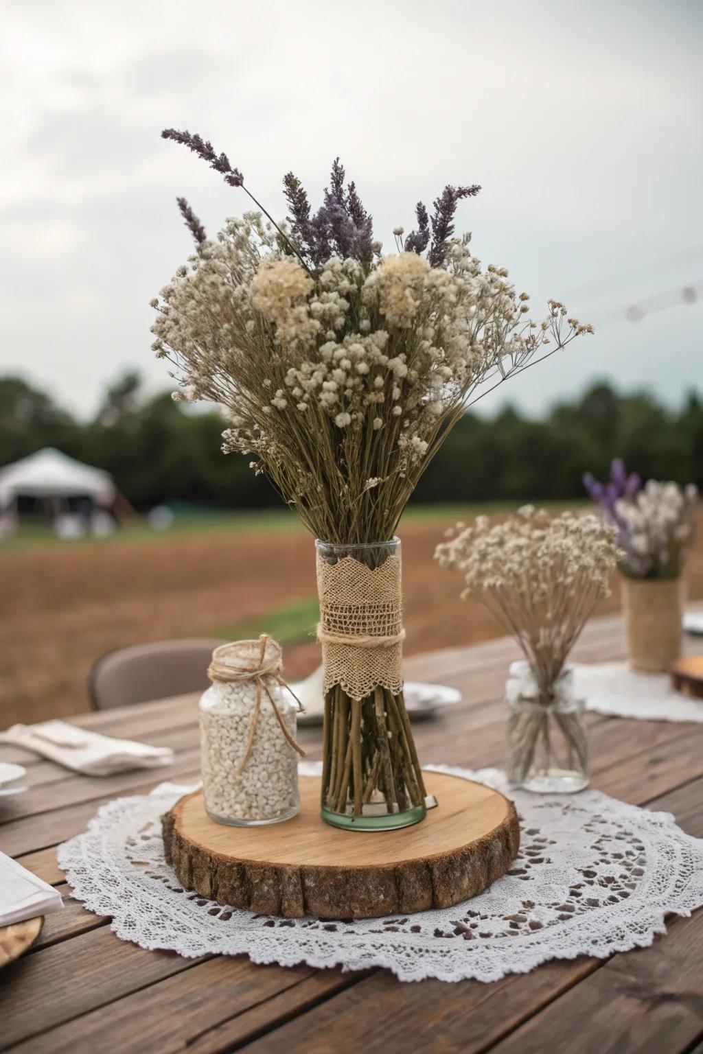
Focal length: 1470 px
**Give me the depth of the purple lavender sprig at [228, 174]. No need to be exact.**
105cm

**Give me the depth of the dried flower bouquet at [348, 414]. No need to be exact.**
104cm

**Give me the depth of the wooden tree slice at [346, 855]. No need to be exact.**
108cm

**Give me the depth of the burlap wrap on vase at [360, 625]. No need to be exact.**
113cm

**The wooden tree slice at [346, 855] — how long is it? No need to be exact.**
26cm

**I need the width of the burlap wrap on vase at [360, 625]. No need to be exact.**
6cm

